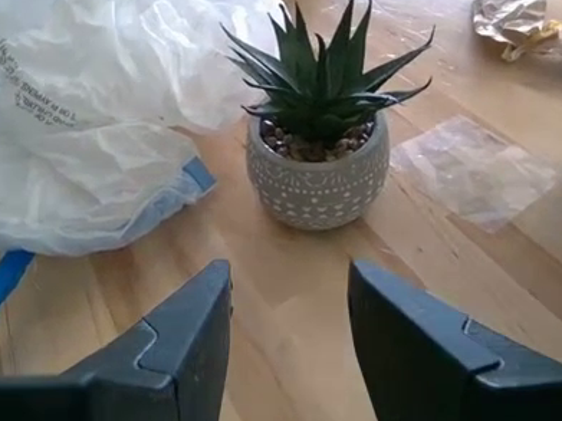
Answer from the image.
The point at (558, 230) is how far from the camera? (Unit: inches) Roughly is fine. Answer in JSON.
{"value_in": 12}

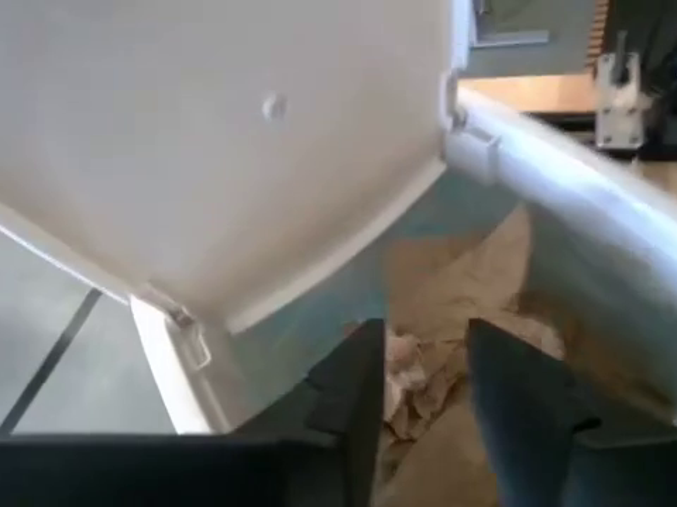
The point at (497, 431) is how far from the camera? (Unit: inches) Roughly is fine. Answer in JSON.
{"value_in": 3}

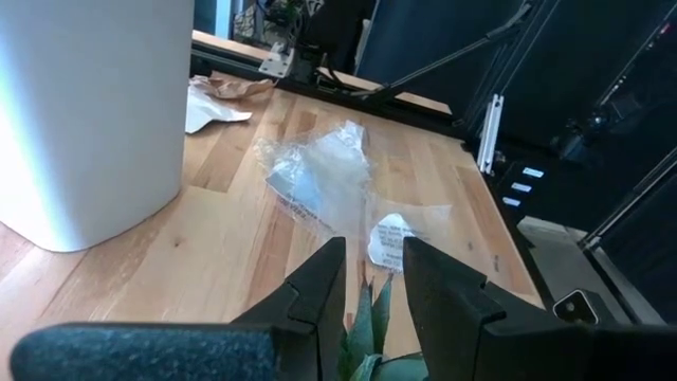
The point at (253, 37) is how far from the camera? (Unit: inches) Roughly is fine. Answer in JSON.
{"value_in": 116}

